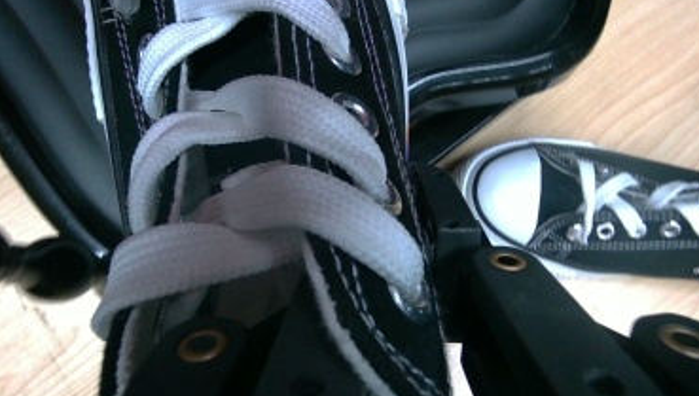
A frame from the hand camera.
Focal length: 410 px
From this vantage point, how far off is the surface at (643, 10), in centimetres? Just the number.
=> 31.6
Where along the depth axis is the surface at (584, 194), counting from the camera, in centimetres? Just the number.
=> 23.1
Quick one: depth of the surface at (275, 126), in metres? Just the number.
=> 0.079
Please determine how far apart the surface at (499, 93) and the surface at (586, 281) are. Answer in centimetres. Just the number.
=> 15.6
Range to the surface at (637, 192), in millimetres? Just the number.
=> 225
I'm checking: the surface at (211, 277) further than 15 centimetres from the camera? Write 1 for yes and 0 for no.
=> 0
